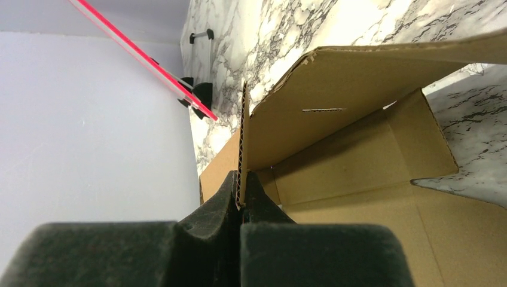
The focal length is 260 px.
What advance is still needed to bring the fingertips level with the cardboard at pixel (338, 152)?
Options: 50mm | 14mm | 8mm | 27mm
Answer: 50mm
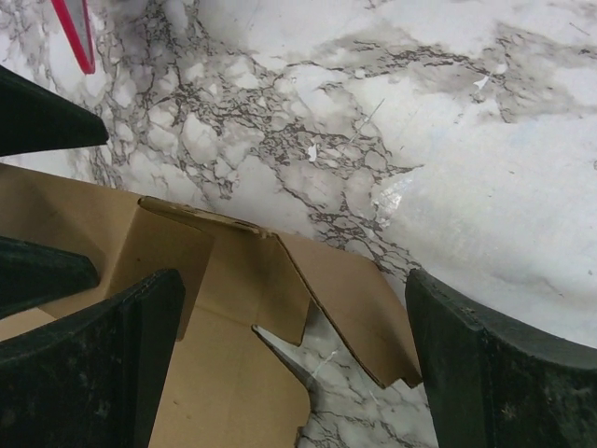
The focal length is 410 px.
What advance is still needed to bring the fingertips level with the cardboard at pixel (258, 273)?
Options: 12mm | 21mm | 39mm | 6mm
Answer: 39mm
